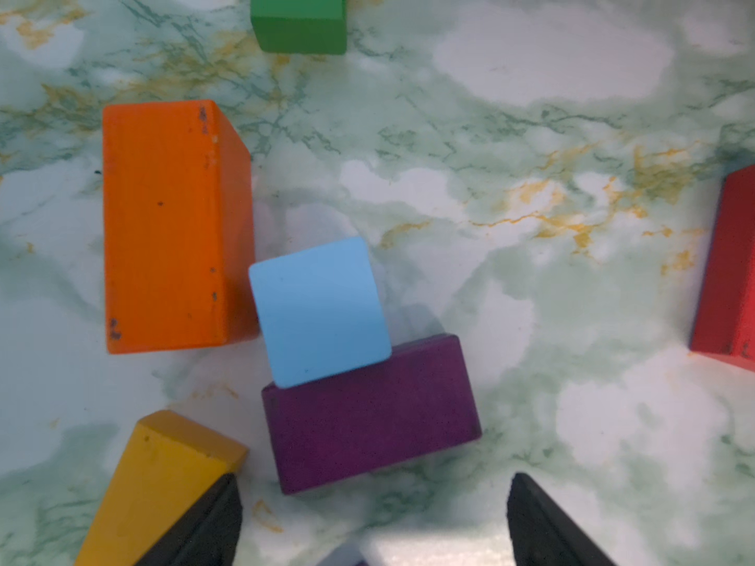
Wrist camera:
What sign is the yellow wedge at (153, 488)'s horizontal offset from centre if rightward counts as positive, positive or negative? Negative.
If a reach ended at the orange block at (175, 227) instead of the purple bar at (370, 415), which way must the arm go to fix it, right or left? Right.
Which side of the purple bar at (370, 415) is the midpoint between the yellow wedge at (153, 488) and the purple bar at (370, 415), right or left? Left.
